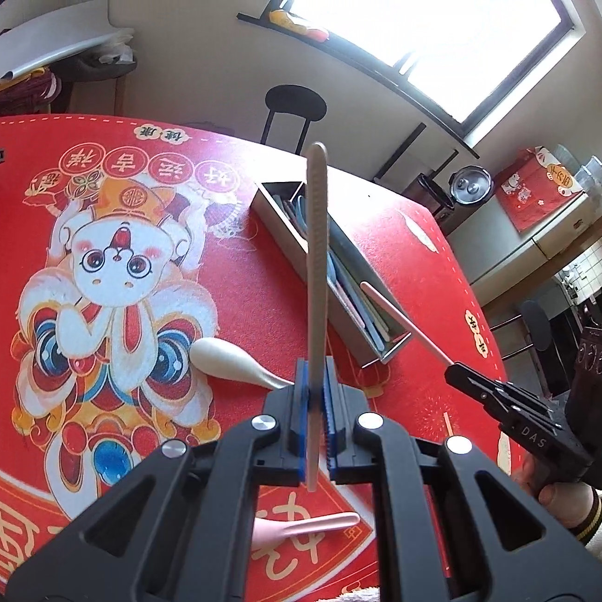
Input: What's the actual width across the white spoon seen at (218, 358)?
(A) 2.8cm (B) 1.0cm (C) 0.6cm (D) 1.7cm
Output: (A) 2.8cm
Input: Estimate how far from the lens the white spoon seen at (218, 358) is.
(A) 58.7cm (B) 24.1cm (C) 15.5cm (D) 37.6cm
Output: (B) 24.1cm
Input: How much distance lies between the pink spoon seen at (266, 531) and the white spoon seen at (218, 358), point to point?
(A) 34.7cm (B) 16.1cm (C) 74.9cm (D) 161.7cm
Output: (B) 16.1cm
